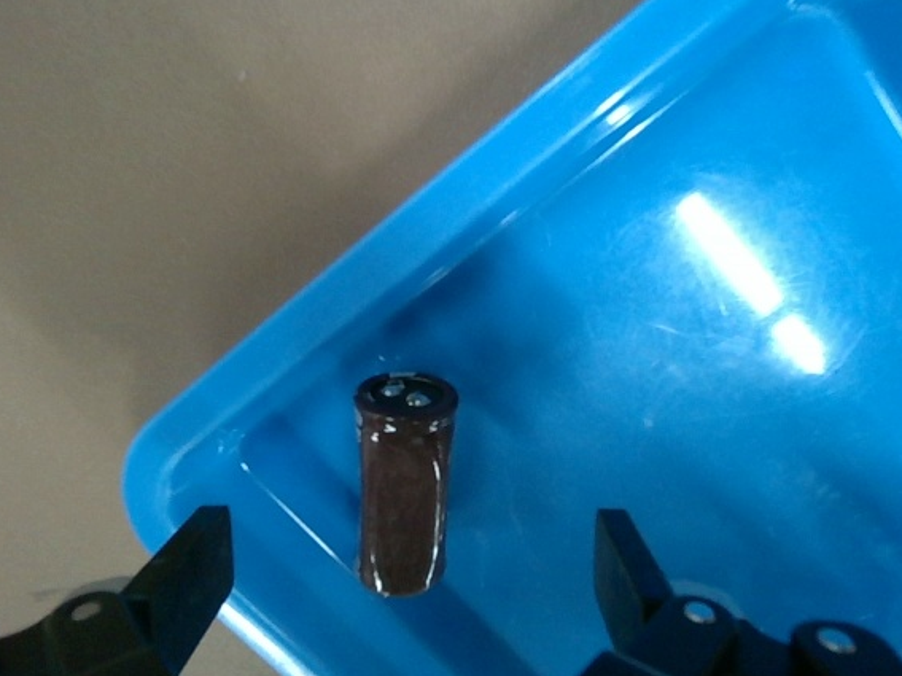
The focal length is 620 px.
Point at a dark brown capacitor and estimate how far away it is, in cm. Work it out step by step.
Location: (404, 487)
Edge pixels: (406, 374), (406, 595)
Size in the image = 595 - 374 = 221 px
Actual size ~ 6.5 cm
Distance from the camera = focal length * actual size / size in the image = 620 * 6.5 / 221 = 18.2 cm
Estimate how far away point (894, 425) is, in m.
0.184
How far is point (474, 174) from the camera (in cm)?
13.9
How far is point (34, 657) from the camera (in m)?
0.100
